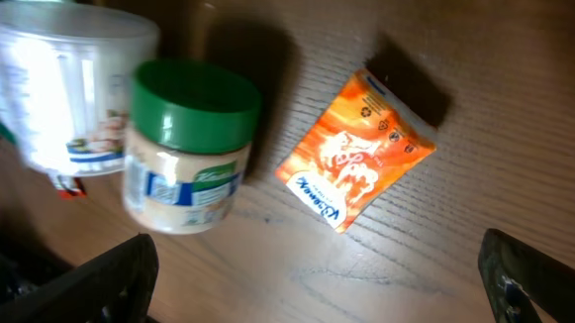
Putting the orange pouch at [364, 145] and the green-lidded jar at [197, 103] in a lunchbox without changing their sideways order in the image, on which side does the green-lidded jar at [197, 103] end up: right or left? Left.
When passing the green-lidded jar at [197, 103] over to the orange pouch at [364, 145], does the object travel rightward in the photo? Yes.
